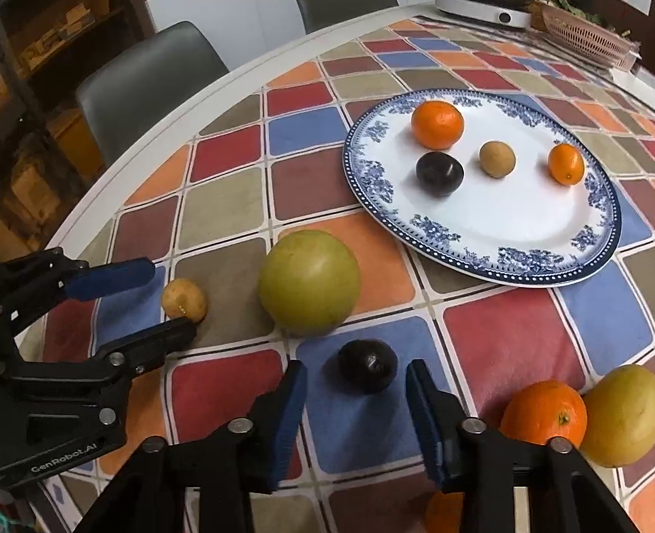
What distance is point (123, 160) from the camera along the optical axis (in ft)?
1.006

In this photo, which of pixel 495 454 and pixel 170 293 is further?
pixel 170 293

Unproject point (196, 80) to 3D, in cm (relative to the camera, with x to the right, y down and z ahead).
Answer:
(-34.8, -48.0, 63.2)

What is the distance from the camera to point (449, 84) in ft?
0.919

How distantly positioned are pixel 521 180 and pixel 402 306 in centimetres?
13.6

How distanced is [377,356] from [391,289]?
0.048 metres

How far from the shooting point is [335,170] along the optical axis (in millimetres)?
217

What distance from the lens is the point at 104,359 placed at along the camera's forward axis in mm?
102

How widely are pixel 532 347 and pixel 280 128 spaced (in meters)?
0.263

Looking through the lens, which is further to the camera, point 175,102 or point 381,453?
point 175,102

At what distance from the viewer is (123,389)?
9.8cm

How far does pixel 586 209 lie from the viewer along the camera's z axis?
0.158m

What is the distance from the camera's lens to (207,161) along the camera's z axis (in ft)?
0.839

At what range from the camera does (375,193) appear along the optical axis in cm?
18.2

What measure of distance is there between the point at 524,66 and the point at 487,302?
1.386 feet

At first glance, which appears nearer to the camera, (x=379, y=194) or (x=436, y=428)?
(x=436, y=428)

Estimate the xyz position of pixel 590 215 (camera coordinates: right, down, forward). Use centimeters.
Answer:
(18.1, -4.0, 15.3)

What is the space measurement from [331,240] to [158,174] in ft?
0.757

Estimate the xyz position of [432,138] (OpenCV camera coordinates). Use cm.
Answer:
(7.3, -9.3, 19.5)

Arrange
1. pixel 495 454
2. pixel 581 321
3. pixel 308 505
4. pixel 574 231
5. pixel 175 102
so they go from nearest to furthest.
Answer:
1. pixel 495 454
2. pixel 308 505
3. pixel 581 321
4. pixel 574 231
5. pixel 175 102

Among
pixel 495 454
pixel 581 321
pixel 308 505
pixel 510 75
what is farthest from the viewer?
pixel 510 75

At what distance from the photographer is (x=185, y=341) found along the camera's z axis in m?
0.146

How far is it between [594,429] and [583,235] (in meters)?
0.125
